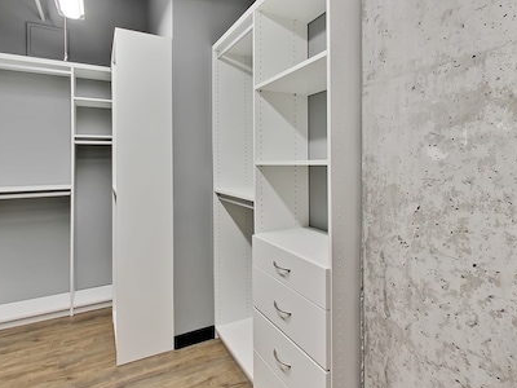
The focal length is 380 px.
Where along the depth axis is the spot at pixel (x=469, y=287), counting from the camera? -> 1.21 metres
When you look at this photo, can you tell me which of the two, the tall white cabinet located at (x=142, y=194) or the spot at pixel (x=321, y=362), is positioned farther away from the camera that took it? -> the tall white cabinet located at (x=142, y=194)
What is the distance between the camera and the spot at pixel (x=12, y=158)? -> 2.83 metres
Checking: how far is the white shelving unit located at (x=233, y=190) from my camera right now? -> 2.31 metres
